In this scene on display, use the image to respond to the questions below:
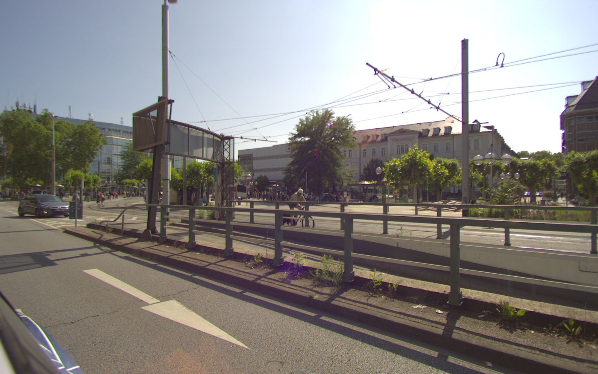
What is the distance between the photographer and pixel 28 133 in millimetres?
58435

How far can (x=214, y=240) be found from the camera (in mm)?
13234

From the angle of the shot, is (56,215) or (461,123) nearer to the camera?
(461,123)

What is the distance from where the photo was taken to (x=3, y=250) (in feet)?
32.0

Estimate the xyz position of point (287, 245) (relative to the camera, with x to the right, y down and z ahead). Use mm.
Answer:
(-272, 2098, 11279)

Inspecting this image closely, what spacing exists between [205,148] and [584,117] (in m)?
67.6

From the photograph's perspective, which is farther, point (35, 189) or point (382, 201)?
point (35, 189)

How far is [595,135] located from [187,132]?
6900cm

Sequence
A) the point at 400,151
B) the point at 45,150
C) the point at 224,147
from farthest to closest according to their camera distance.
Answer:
the point at 400,151
the point at 45,150
the point at 224,147

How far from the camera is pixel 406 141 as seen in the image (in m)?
72.3

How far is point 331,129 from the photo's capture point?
52711 millimetres

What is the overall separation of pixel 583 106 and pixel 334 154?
44266 millimetres

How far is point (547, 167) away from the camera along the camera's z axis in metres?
41.0

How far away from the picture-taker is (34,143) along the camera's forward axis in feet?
227

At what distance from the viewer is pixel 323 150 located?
49919 mm

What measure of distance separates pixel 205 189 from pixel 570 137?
206 ft

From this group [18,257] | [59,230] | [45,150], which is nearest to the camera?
[18,257]

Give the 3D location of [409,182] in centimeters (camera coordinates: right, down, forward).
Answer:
(853, -23, 2306)

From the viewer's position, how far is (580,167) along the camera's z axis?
3759 centimetres

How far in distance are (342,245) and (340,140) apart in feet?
133

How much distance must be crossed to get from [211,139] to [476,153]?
66246 mm

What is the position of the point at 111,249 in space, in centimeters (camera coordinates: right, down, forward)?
(-556, 187, 943)

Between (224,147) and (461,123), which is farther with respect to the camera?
(461,123)
